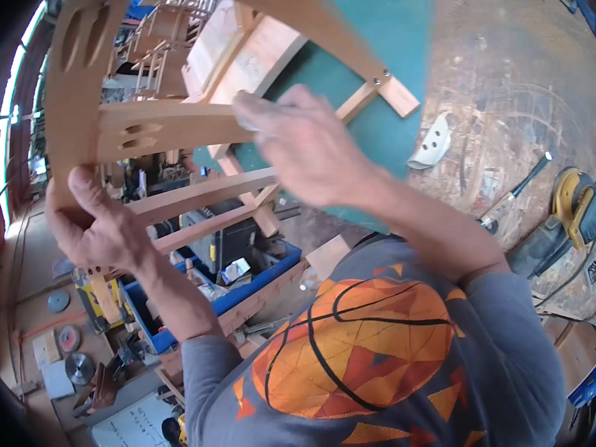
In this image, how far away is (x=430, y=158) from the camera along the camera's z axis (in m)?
0.33

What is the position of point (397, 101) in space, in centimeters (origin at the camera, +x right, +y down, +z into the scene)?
(16.1, -20.3, 31.6)

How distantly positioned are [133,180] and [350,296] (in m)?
2.16

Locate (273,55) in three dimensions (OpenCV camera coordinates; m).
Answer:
(-0.053, -0.322, 0.354)

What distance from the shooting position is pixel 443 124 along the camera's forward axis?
32.6 centimetres

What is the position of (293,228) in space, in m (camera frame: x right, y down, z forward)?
(-0.032, 0.039, 1.688)

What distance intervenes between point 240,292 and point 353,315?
3.369 feet

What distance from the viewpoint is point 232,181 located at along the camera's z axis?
35.6cm

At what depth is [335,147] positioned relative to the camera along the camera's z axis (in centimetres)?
18.1

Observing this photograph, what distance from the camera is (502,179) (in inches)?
11.47

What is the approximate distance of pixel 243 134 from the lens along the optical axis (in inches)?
8.06

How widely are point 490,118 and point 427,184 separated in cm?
19.2

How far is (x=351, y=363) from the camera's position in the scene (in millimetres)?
171

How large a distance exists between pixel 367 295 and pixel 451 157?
0.30 m

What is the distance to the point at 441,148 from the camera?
331mm

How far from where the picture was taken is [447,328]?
14.9cm
